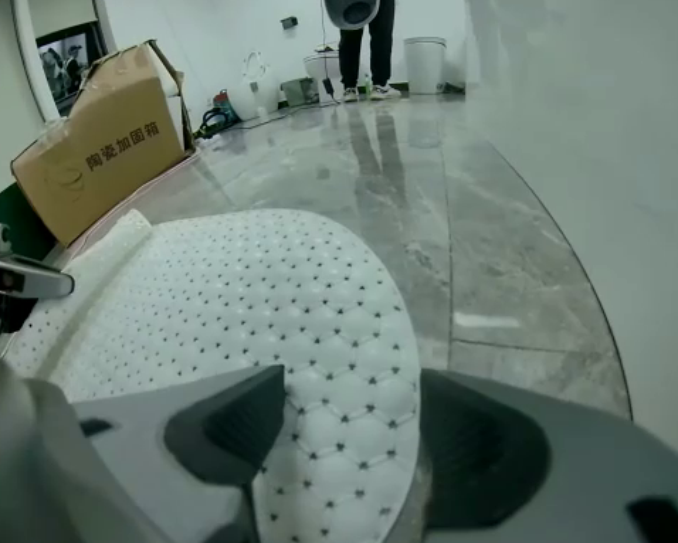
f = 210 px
Say the depth of point (183, 353). Measure in meters. Return JSON.
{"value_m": 0.132}

I want to know how far point (407, 183) is from the camera. Measure in meters. Return JSON.
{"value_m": 0.248}

how much behind point (400, 428) is point (447, 328)
Measure in meters. Return JSON.
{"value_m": 0.031}

Hey, which is nearer the camera, point (227, 166) or point (451, 160)? Return JSON.
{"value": "point (451, 160)"}

